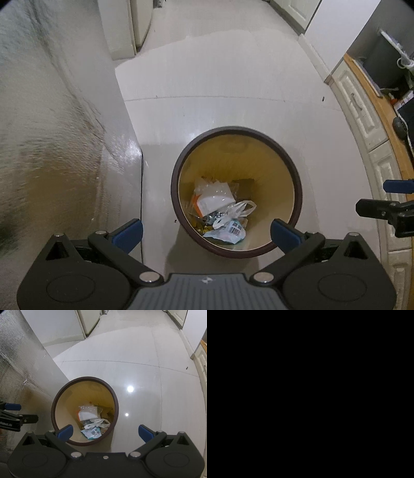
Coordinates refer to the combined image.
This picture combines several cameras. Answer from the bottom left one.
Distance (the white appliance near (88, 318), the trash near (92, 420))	0.959 metres.
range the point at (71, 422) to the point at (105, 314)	1.524 metres.
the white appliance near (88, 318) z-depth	0.806 metres.
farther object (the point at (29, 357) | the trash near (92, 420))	The trash near (92, 420).
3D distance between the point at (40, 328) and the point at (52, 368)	0.806 metres.
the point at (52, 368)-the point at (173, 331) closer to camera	The point at (52, 368).
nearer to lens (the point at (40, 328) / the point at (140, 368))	The point at (140, 368).
